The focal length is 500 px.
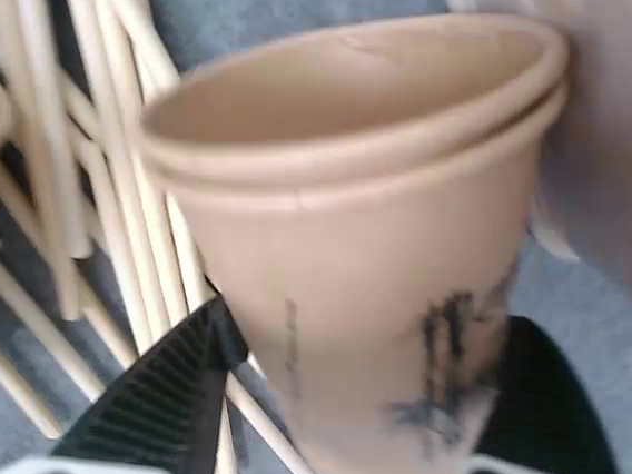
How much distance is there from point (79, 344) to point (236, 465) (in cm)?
7.0

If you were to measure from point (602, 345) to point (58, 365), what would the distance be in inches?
6.94

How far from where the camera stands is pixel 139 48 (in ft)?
0.405

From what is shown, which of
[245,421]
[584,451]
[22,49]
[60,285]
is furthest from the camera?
[245,421]

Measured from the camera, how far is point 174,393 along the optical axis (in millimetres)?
94

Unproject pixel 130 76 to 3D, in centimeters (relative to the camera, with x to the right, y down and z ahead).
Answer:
(-4.7, -4.1, 12.6)

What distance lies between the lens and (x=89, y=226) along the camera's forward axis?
14.2cm

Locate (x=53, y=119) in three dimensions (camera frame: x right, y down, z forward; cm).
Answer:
(-6.8, -3.1, 12.9)

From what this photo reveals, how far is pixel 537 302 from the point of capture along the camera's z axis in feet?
0.533

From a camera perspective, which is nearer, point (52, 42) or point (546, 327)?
point (52, 42)

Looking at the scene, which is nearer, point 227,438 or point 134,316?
point 134,316

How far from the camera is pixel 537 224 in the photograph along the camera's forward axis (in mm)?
147

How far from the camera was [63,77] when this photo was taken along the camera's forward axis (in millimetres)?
126

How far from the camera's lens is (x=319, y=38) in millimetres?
121

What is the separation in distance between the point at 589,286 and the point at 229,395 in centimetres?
11.9

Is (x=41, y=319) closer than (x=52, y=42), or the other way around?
(x=52, y=42)

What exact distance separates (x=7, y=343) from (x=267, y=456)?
0.310ft

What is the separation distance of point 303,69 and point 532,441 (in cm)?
8.9

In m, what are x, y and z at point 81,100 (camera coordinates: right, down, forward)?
(-0.060, -0.035, 0.128)

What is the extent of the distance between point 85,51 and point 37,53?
1.2cm

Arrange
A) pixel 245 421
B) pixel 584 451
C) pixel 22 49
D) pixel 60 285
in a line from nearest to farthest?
1. pixel 584 451
2. pixel 22 49
3. pixel 60 285
4. pixel 245 421

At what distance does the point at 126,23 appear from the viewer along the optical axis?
0.397 feet

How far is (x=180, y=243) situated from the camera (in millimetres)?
145
